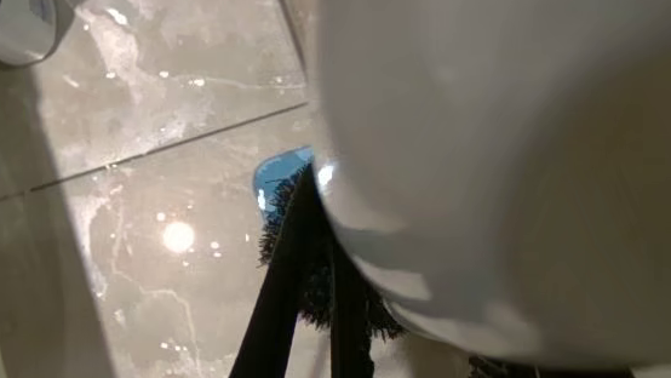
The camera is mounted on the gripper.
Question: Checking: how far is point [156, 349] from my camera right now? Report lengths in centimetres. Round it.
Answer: 65

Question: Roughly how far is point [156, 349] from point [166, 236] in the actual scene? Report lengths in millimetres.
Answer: 94

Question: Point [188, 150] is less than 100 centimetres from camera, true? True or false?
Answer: true

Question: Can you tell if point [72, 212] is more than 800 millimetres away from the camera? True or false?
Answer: false

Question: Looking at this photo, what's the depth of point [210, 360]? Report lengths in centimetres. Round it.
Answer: 65

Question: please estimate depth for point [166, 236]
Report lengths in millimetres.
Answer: 649

